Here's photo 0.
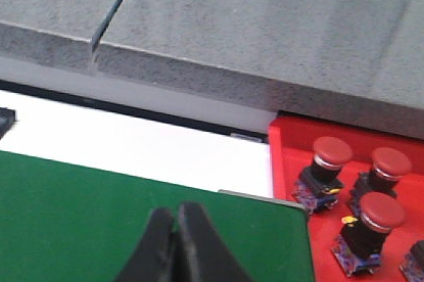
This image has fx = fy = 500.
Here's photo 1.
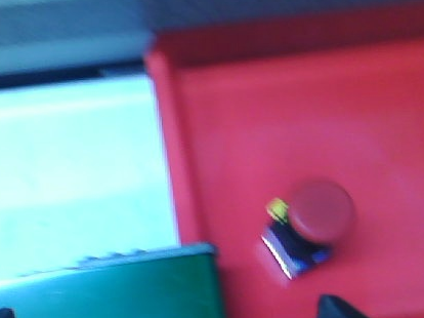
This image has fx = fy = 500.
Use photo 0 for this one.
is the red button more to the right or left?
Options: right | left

right

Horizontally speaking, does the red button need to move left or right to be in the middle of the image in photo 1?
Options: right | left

left

